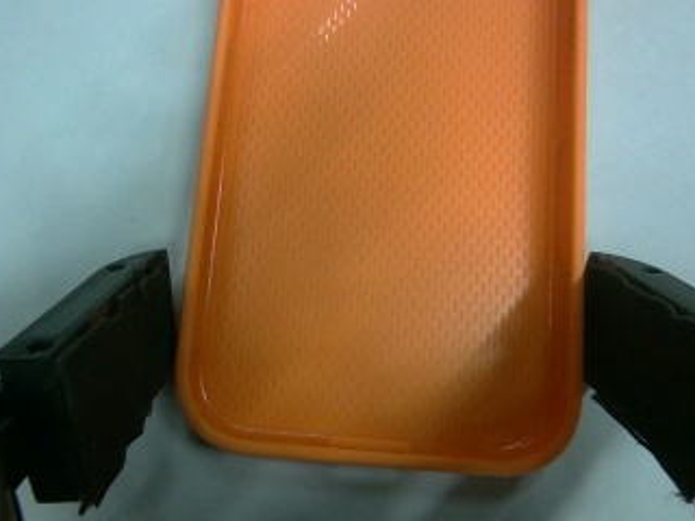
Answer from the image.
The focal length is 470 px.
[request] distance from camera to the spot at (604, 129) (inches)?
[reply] 4.2 in
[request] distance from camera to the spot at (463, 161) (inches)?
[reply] 3.6 in
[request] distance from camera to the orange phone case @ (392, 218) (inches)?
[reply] 3.5 in
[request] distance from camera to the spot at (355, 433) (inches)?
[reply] 3.3 in
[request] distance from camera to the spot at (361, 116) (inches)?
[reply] 3.7 in
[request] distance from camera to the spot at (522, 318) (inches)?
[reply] 3.5 in
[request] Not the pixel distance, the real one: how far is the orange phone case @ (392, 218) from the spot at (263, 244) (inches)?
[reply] 1.0 in
